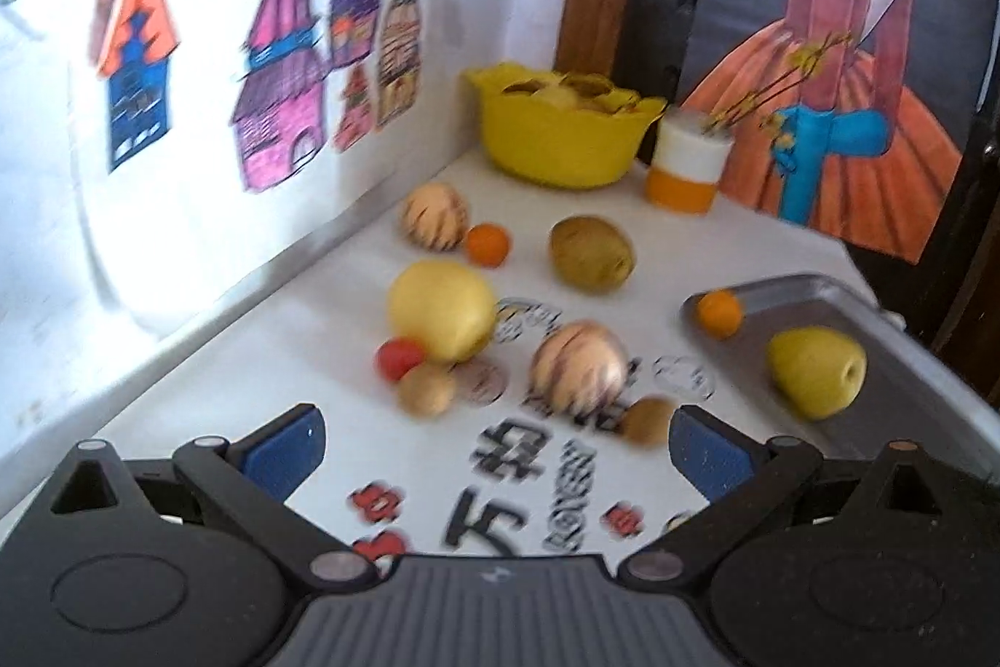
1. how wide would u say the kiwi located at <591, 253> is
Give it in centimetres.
6.2 cm wide.
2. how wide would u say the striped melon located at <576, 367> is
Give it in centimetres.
4.9 cm wide.
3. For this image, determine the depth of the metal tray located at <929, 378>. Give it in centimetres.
About 32.8 cm.
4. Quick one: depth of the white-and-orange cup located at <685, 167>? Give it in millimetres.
The depth is 528 mm.
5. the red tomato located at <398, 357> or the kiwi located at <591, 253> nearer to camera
The red tomato is the nearer one.
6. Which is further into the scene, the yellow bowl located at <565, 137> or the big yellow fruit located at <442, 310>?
The yellow bowl is deeper.
